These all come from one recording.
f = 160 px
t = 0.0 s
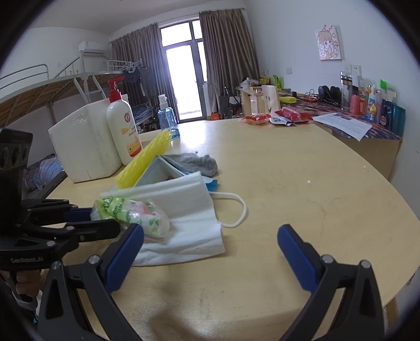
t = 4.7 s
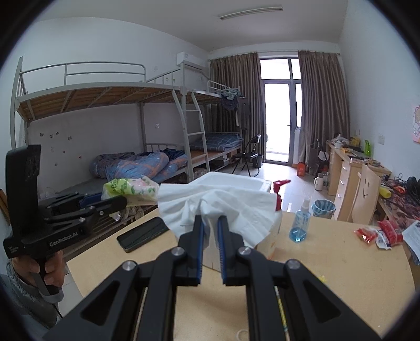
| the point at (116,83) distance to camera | 1073 mm |
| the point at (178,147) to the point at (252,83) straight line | 2445 mm |
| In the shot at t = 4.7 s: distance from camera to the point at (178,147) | 2305 mm |
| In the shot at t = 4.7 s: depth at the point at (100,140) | 1889 mm |
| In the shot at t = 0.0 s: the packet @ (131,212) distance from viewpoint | 123 mm |
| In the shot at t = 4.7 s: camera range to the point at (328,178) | 2106 mm |
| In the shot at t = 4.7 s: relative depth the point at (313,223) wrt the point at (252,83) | -2746 mm |
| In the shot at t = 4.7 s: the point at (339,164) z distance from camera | 1770 mm |
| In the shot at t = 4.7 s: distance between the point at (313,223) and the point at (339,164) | 2066 mm |
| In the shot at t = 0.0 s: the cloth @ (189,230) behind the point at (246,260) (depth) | 25 mm |
